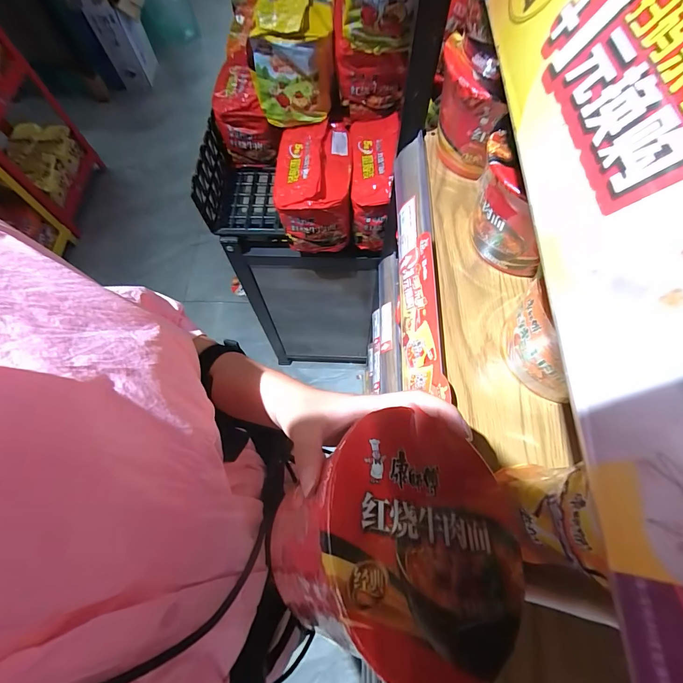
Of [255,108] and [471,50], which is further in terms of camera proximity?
[255,108]

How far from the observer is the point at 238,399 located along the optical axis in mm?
326

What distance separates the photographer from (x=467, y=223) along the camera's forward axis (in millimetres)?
396

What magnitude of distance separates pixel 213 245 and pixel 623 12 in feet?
5.76

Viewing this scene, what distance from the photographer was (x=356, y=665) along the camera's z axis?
3.488ft

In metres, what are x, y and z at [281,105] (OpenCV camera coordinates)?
(-0.107, -0.421, 0.634)

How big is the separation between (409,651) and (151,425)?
16.7cm

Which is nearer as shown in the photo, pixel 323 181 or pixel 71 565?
pixel 71 565

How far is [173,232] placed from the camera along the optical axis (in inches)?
69.65

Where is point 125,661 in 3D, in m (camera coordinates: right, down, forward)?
(-0.110, 0.162, 0.180)

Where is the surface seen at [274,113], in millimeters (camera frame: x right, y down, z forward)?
(-122, -419, 651)

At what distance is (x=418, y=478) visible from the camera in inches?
8.09

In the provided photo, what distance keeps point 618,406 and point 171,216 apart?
203.4cm

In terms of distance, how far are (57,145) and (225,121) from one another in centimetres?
142.4

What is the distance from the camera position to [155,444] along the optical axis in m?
0.20

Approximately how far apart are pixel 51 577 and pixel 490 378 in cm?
32.8

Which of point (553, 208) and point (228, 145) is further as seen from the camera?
point (228, 145)

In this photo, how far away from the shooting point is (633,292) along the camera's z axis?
0.248 ft

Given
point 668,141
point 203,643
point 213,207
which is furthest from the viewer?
point 213,207

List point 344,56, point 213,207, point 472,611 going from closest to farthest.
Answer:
1. point 472,611
2. point 344,56
3. point 213,207

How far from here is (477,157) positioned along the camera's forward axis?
39.0 cm

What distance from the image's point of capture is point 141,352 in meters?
0.20
